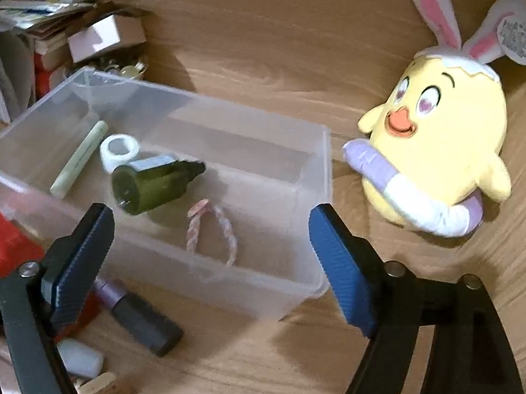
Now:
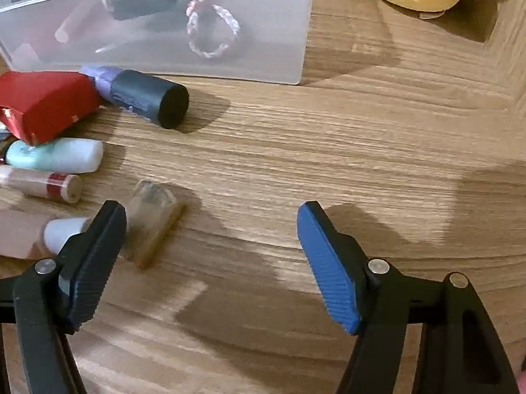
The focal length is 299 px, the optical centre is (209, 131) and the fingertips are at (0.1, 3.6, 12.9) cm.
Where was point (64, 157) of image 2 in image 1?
[71, 363]
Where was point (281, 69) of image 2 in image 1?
[268, 307]
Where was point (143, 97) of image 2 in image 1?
[147, 334]
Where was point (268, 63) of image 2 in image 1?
[258, 298]
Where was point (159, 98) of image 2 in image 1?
[162, 341]
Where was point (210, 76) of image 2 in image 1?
[202, 300]
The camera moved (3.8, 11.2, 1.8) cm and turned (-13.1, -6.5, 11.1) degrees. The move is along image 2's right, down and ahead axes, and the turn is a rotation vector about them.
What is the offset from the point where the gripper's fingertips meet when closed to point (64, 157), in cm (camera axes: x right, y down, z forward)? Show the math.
Same point in image 1: (71, 363)
Lens distortion: too large to triangulate
Depth by eye ≈ 15.5 cm
Right of the camera ≈ -8.3 cm
Down from the camera ≈ 1.5 cm
From the fingertips = (right, down, depth) - fingertips = (-8.3, 1.5, 15.5) - (0.1, 3.6, 12.9) = (-8.4, -2.1, 2.6) cm
If I closed now, would that point be between the fingertips? no
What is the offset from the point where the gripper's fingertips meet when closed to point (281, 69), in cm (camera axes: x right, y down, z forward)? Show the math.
Same point in image 1: (268, 307)
Lens distortion: too large to triangulate
Depth by eye ≈ 17.9 cm
Right of the camera = (x - centre x) × depth / focal length = (281 - 209) × 17.9 / 299 = 4.3 cm
Down from the camera = (y - centre y) × depth / focal length = (69 - 131) × 17.9 / 299 = -3.7 cm
From the fingertips = (right, down, depth) - fingertips = (4.3, -3.7, 17.9) - (0.1, 3.6, 12.9) = (4.2, -7.3, 5.0) cm
If I closed now, would that point be between the fingertips? no
